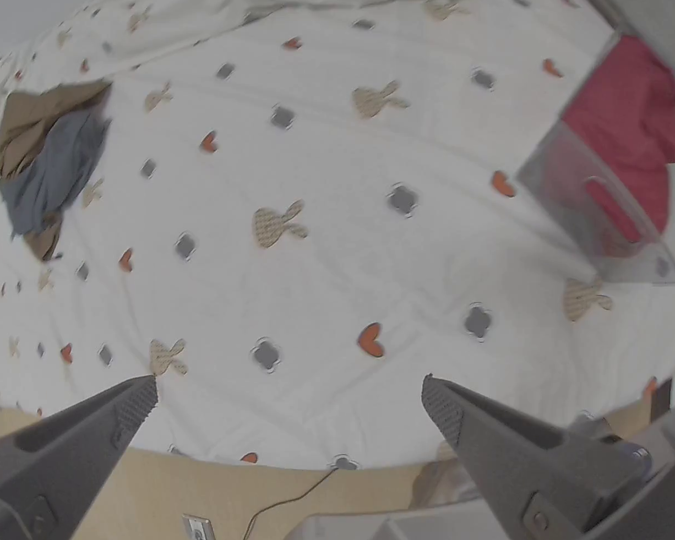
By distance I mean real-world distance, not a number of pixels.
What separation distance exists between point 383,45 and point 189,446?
760 mm

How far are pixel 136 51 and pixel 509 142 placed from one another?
2.761 ft

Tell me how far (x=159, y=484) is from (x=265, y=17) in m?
0.97

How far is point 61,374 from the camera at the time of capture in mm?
441

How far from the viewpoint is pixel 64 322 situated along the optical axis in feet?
1.48

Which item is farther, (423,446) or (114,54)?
(114,54)

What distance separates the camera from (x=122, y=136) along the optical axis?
477mm

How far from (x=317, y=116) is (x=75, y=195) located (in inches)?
23.07

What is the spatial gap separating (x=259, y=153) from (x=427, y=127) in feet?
0.87

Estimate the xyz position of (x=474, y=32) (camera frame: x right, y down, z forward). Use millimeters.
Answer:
(267, -411, 396)

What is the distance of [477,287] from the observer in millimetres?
367

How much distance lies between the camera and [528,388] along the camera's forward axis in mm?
344

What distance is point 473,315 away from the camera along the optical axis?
36.4 cm

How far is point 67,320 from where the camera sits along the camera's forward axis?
450 millimetres

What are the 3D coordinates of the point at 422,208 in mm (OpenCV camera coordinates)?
(118, -82, 385)

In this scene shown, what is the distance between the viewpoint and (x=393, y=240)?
15.21 inches

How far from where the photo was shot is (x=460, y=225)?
0.38 meters

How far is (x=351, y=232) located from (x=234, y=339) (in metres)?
0.23

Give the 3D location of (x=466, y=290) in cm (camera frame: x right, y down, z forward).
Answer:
(16.9, 2.9, 36.8)
